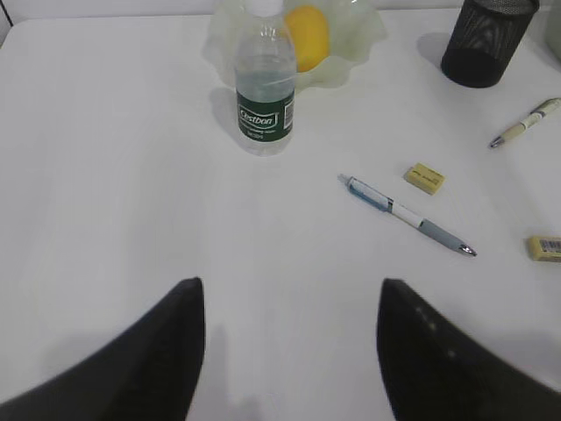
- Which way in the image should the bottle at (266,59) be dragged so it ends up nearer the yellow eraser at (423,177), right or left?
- Right
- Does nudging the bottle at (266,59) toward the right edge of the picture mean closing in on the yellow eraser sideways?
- Yes
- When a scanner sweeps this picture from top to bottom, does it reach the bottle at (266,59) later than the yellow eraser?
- No
